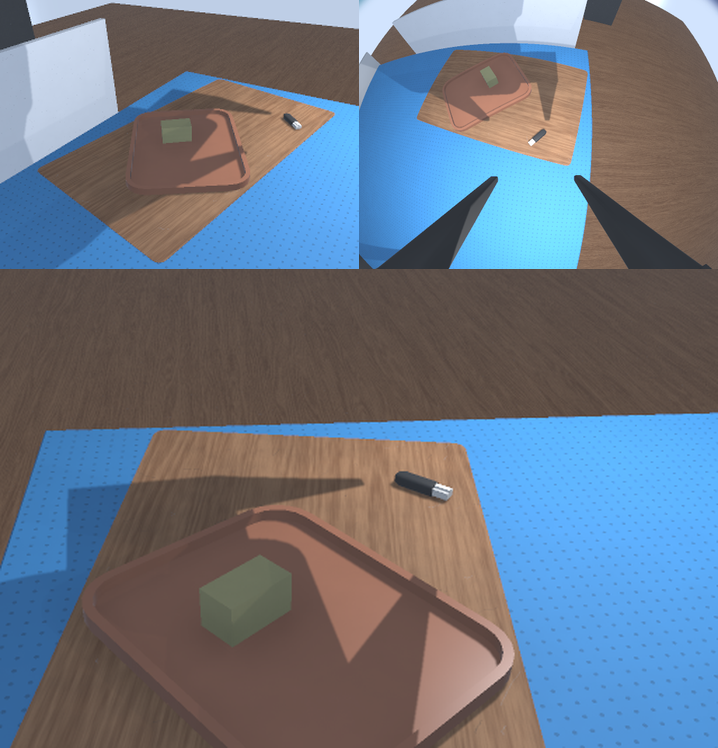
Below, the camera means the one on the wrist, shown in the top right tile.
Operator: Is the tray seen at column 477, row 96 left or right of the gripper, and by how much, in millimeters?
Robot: From here, 175 millimeters to the left.
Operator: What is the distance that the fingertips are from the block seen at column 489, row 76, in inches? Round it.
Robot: Around 15 inches to the block seen at column 489, row 76.
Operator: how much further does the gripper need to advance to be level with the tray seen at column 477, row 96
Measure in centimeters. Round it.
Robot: 31 centimeters ahead.
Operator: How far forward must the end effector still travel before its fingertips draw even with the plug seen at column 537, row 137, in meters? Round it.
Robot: About 0.26 meters.
